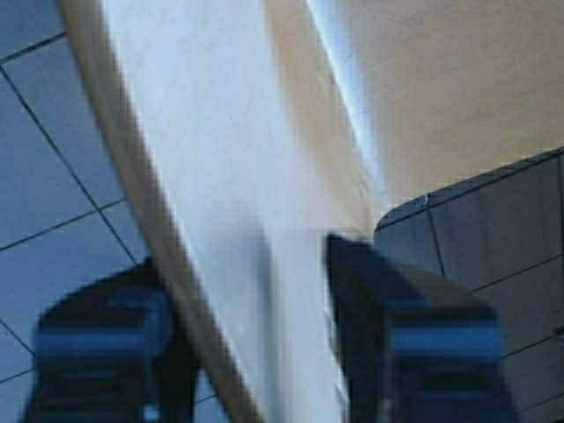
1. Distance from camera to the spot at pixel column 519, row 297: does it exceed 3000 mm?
No.
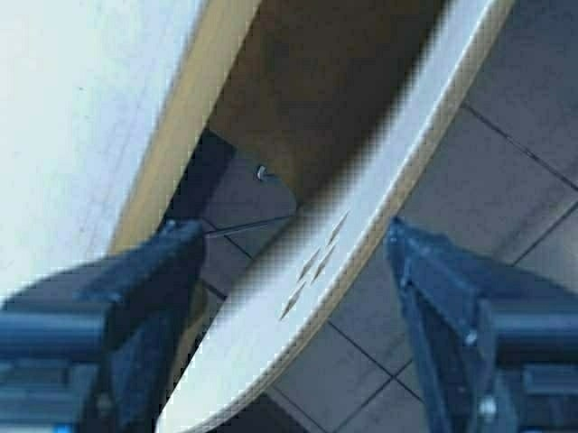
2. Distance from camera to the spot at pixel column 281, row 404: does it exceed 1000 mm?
Yes.
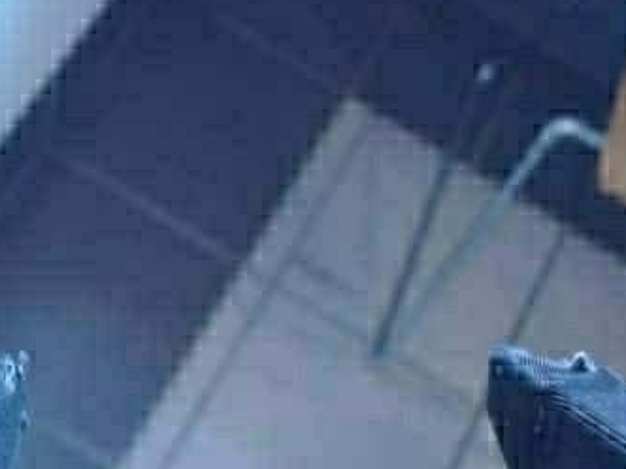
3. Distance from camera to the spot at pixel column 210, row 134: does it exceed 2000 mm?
No.
